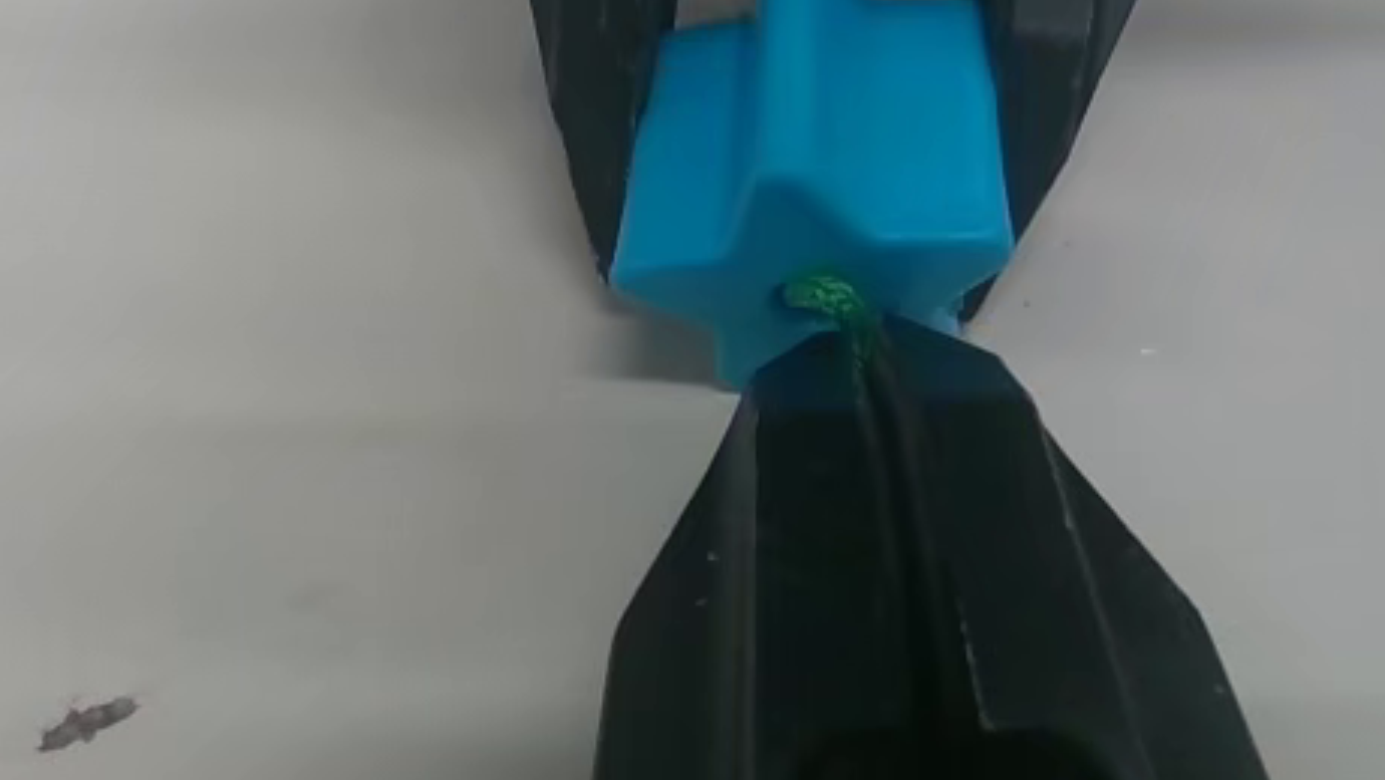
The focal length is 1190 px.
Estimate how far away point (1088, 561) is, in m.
0.07
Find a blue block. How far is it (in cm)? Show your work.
Pixel: (820, 137)
Opposite edges: (630, 177), (997, 131)
Span in the image = √((997 - 630)² + (177 - 131)²) = 370 px
True span ≈ 3.2 cm
Depth = focal length × true span / span in the image = 1190 × 3.2 / 370 = 10.3 cm
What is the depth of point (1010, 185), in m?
0.11
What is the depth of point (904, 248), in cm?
9.6
